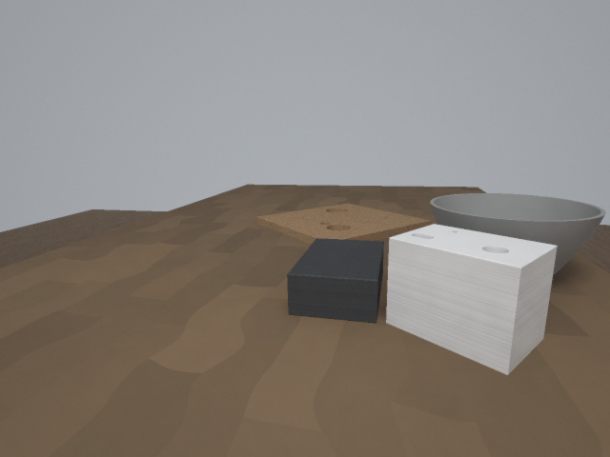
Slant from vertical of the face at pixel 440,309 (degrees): 0°
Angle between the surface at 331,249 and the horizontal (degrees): 0°
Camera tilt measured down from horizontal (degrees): 14°
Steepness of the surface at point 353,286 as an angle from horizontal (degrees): 90°
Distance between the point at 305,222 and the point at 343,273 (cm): 29.3 cm
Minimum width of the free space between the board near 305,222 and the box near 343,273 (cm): 7.0 cm
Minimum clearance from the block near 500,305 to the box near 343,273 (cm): 0.7 cm
